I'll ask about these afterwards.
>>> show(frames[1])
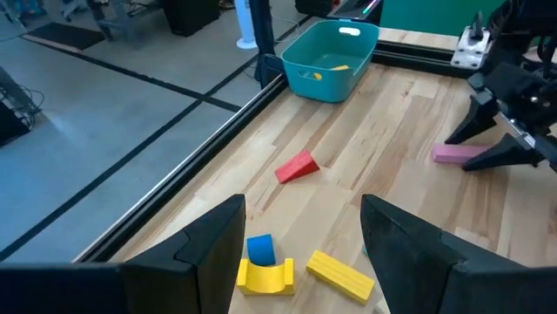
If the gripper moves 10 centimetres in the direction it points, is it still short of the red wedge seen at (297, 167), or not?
yes
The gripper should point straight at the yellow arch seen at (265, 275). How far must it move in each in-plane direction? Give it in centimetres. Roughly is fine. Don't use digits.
left three centimetres / down eighteen centimetres
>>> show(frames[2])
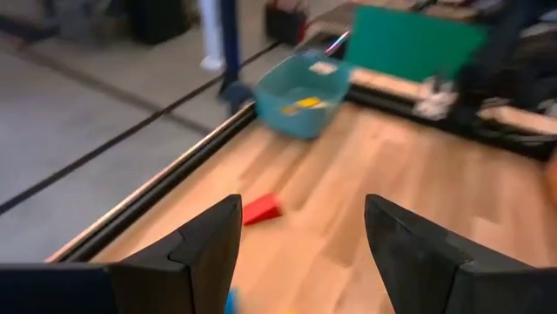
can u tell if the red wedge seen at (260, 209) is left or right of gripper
left
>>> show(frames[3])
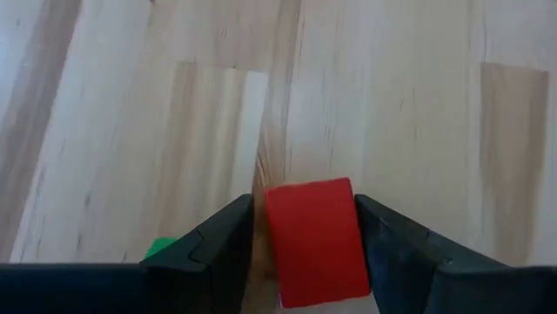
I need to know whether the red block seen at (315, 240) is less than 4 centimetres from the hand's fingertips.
yes
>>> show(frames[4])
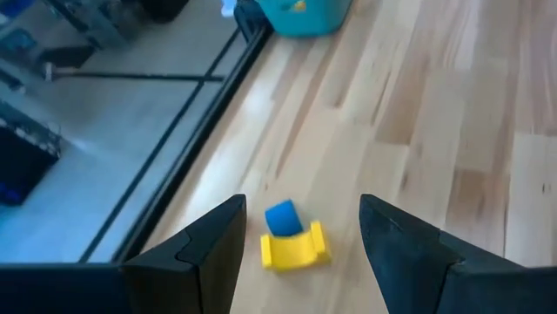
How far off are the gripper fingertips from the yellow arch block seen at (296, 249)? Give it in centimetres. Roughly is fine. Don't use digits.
eighteen centimetres
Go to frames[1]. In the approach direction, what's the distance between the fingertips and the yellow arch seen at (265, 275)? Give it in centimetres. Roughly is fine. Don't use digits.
sixteen centimetres
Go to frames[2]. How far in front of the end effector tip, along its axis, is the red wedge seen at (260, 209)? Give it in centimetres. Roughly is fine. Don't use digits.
twenty-four centimetres
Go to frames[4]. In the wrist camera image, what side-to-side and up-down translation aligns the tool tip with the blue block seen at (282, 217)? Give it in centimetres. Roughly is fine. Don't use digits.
left one centimetre / down ten centimetres
